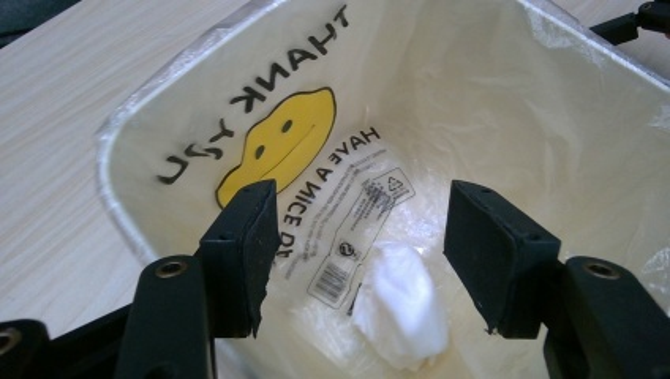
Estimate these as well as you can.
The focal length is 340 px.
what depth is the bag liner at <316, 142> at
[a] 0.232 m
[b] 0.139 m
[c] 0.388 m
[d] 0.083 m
a
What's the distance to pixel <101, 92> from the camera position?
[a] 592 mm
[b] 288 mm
b
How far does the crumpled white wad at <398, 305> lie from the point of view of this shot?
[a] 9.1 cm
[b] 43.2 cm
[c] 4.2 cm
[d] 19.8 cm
d
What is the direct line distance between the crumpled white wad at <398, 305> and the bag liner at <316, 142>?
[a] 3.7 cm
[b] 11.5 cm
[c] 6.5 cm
b
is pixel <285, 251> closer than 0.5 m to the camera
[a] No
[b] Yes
b
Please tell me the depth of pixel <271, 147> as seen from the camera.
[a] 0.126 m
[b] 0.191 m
b
